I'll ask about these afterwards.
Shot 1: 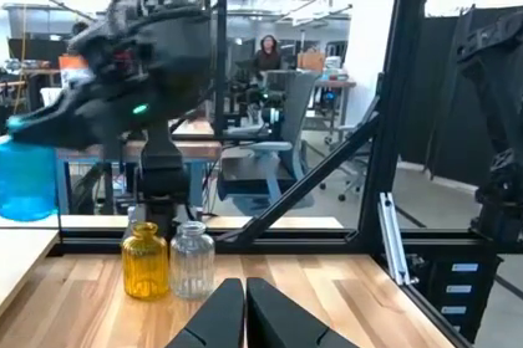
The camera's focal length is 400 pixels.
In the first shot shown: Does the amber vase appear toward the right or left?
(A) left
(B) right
(A)
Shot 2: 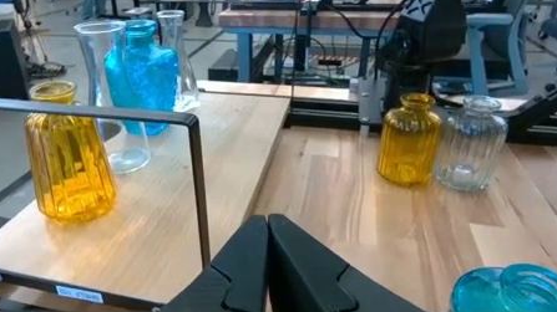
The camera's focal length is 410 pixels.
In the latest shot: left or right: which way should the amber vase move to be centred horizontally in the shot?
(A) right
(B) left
(B)
